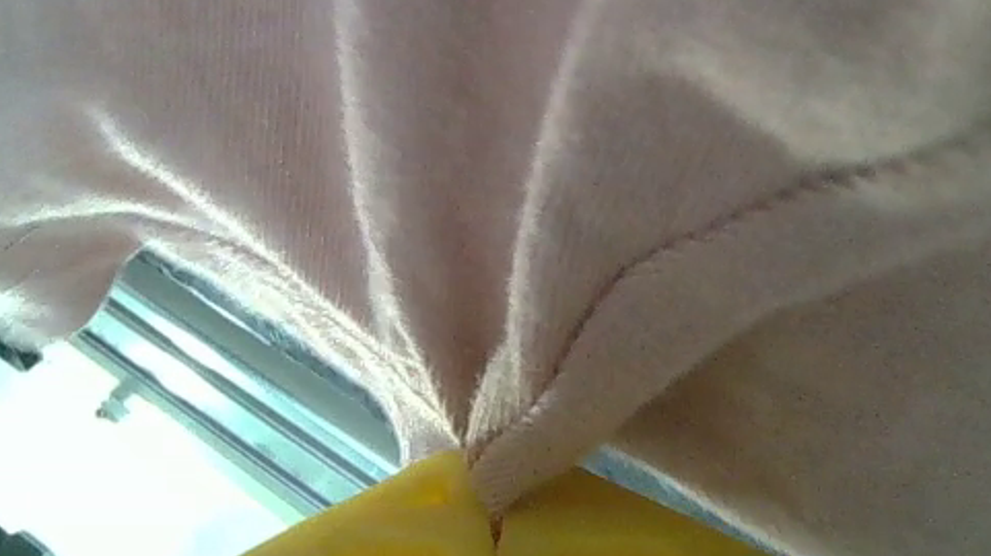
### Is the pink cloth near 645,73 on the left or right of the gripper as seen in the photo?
right

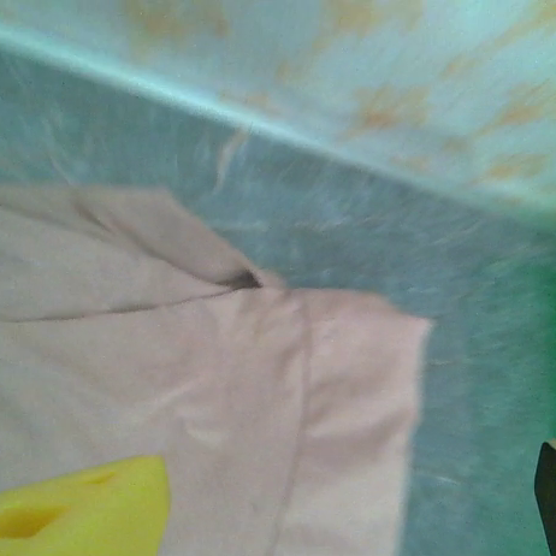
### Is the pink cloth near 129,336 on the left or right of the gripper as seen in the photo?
left

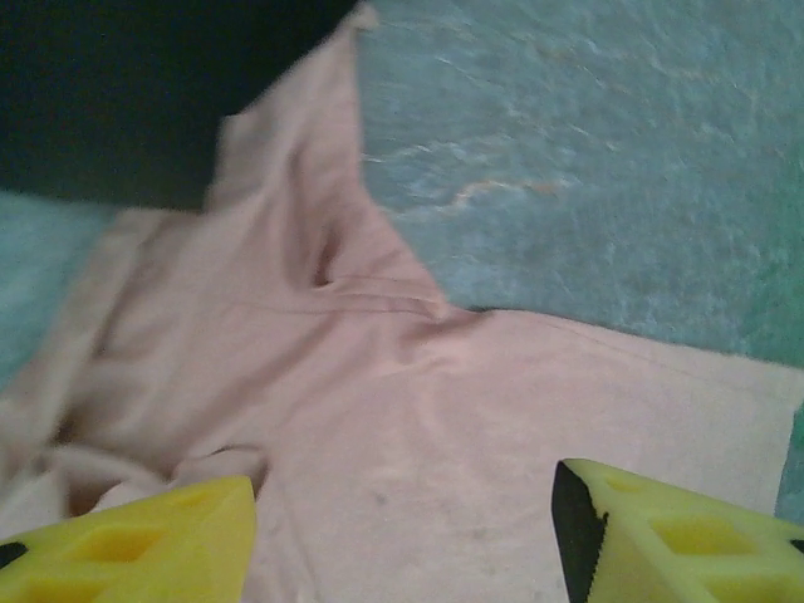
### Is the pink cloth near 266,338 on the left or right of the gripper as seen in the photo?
left

